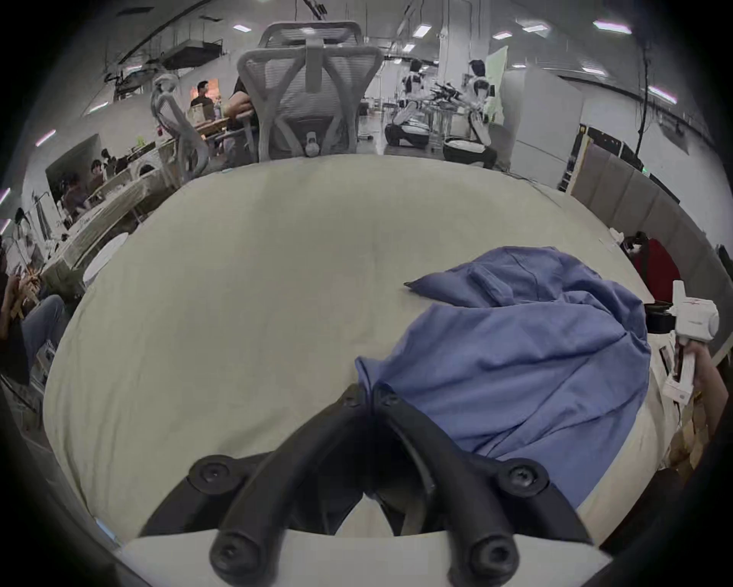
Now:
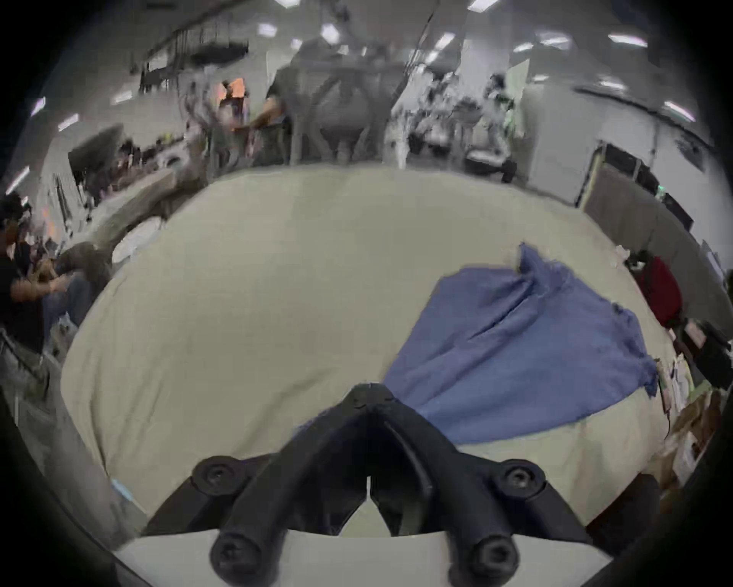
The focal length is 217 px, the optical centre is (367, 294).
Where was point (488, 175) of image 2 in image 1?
[468, 165]
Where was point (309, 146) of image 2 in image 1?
[278, 140]
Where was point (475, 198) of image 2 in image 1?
[456, 185]
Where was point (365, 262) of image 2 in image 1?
[328, 265]
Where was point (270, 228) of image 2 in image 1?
[226, 232]
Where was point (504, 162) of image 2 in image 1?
[484, 151]
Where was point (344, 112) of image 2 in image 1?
[313, 102]
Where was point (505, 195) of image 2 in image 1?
[489, 183]
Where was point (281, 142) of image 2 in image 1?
[250, 139]
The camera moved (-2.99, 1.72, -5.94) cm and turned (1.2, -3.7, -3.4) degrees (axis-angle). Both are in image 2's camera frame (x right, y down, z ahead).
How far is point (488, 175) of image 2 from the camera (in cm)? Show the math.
Match in image 1: (468, 165)
Lens distortion: too large to triangulate
Depth ~ 226.1 cm
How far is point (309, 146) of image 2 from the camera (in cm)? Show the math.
Match in image 1: (278, 140)
Lens distortion: too large to triangulate
Depth ~ 81.7 cm
